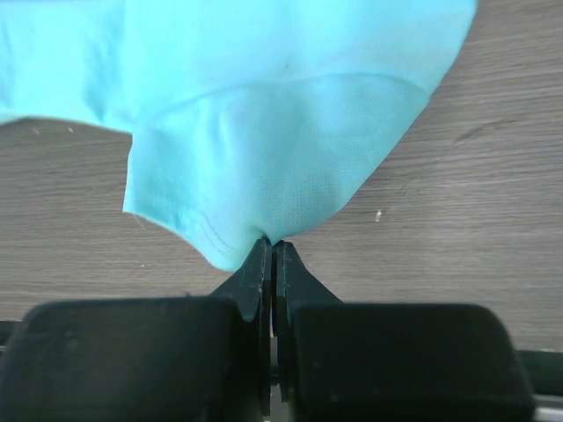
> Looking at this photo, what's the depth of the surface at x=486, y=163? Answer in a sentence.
The surface at x=486, y=163 lies at roughly 21.6 cm from the camera.
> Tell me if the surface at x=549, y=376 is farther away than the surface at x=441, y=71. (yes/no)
yes
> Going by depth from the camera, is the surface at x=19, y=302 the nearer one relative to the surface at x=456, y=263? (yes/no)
no
